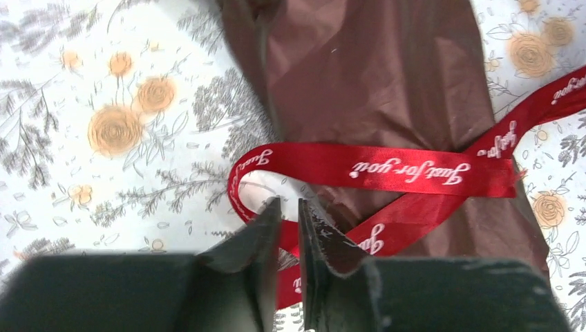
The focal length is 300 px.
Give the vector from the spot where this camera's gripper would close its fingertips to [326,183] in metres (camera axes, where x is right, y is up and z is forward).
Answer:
(0.022, 0.010, 0.035)

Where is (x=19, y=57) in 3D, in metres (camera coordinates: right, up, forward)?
(-0.213, 0.087, 0.228)

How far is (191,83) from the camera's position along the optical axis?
237 mm

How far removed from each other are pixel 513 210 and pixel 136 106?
0.921 feet

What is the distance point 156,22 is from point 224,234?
0.600 ft

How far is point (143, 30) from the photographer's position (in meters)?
0.242

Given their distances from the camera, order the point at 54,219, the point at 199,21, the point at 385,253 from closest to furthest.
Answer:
1. the point at 385,253
2. the point at 54,219
3. the point at 199,21

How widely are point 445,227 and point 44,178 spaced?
0.910 feet

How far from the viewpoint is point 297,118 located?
18.6 centimetres

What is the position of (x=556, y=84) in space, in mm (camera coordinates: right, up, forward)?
(207, 67, 232)

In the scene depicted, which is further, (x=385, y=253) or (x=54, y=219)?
(x=54, y=219)

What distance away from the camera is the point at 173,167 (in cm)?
22.3

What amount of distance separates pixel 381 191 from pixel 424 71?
0.268ft

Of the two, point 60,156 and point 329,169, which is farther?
point 60,156

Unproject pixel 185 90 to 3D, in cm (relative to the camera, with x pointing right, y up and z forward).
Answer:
(-8.6, 6.2, 23.5)

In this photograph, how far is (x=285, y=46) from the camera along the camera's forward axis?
0.601 ft

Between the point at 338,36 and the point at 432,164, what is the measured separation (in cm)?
9.5

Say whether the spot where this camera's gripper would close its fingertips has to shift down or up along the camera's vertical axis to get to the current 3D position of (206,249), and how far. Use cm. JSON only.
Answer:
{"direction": "down", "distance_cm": 3.9}

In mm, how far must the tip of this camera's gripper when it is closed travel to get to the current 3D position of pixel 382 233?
64

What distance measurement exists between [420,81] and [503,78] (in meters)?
0.139

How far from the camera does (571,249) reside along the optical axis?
238mm

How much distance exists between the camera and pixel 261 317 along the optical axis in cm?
7.2

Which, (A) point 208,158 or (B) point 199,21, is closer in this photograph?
(A) point 208,158

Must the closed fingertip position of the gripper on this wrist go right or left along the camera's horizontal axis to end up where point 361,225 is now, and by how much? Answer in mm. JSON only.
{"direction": "right", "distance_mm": 43}

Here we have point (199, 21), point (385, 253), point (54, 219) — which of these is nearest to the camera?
point (385, 253)

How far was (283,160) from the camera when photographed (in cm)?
19.6

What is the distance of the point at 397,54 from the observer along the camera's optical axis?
0.173m
